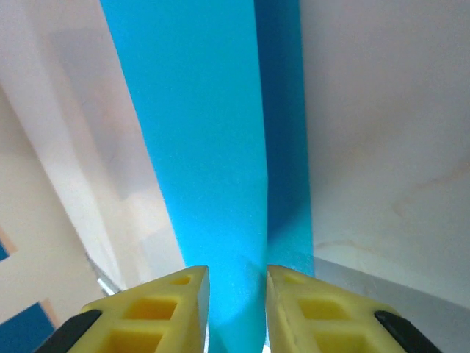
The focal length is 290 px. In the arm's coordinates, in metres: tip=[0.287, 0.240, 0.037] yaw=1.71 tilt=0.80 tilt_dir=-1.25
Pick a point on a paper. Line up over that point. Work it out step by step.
Paper: at (205, 148)
Where the gripper would land: (285, 240)
Offset right in the image ≈ -0.043 m
Offset up in the image ≈ 0.023 m
Image right, in the arm's axes = (cos(yaw), sin(yaw)) = (cos(1.71), sin(1.71)) = (-0.139, 0.990)
Image up, in the arm's axes = (-sin(yaw), cos(yaw)) = (-0.990, -0.139)
Move = offset right * image right + offset up * image up = -0.043 * (-0.139, 0.990) + 0.023 * (-0.990, -0.139) = (-0.017, -0.046) m
Target = tip + move = (0.287, 0.240) + (-0.017, -0.046) = (0.270, 0.194) m
Distance to move = sqrt((-0.017)^2 + (-0.046)^2) = 0.049 m
Lined up before the move (within 0.02 m)? 0.049 >= 0.02, so no
